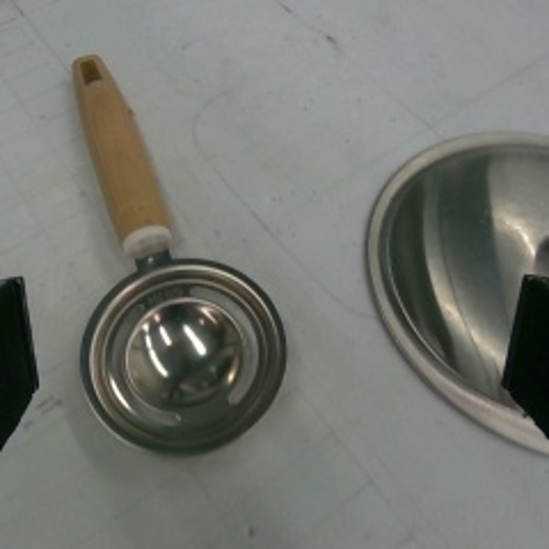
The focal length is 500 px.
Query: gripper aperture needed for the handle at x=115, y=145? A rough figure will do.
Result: 22 mm
